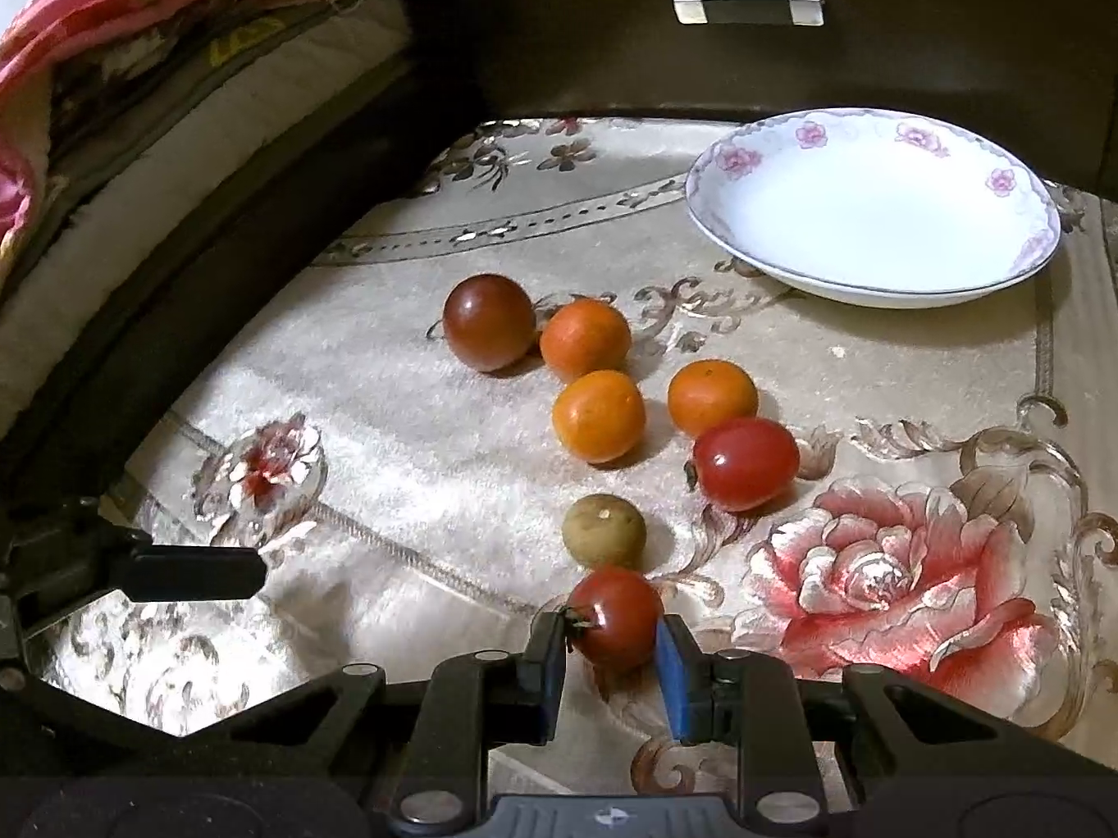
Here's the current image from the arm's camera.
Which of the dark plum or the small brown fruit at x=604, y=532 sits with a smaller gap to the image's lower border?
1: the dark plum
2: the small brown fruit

2

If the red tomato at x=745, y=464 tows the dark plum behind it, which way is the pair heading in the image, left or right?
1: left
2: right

2

